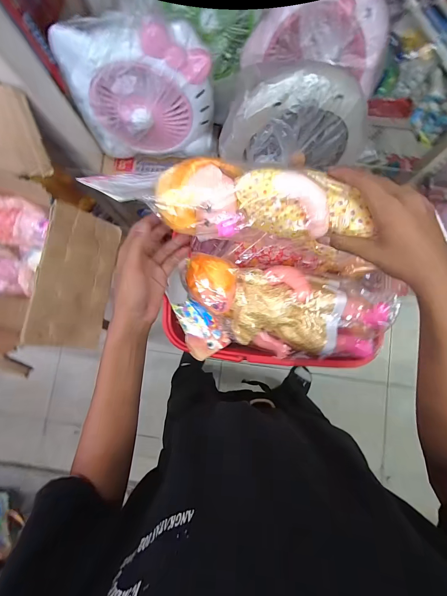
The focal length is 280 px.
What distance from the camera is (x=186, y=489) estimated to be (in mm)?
295

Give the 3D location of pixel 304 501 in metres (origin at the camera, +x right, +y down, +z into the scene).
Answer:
(0.087, 0.216, 0.298)

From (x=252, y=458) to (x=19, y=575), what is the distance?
8.63 inches

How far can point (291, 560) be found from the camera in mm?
275

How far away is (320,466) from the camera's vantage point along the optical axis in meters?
0.309

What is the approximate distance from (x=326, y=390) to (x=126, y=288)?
48.98 inches

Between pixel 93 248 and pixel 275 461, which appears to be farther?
pixel 93 248

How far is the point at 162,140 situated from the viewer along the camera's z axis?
60.0cm

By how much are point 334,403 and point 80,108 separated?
138.6 centimetres

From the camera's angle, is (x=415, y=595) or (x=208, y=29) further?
(x=208, y=29)

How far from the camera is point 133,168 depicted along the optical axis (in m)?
0.654

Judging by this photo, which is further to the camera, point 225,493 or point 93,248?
point 93,248

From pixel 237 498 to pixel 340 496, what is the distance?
0.107m

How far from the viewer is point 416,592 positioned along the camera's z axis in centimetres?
23.3

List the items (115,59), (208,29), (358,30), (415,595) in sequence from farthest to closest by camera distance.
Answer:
(208,29) > (358,30) > (115,59) > (415,595)

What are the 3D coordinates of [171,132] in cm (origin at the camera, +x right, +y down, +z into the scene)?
(-10.8, -34.7, 58.6)

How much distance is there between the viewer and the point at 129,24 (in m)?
0.407

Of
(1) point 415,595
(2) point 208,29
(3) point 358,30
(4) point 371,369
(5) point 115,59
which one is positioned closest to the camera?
(1) point 415,595

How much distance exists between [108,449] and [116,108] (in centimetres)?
56.2

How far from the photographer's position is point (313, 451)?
12.45 inches

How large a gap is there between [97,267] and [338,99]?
0.526m

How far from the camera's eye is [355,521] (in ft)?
0.908

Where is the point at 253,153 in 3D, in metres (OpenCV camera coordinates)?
(0.053, -0.255, 0.495)
